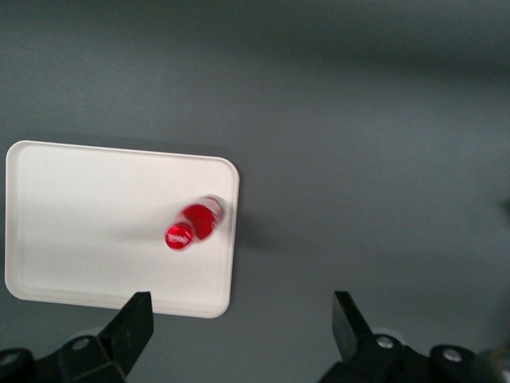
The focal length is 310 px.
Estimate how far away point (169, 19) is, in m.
0.476
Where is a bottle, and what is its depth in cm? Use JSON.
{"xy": [195, 223], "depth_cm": 36.2}
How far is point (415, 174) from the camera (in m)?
0.497
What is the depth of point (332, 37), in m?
0.477
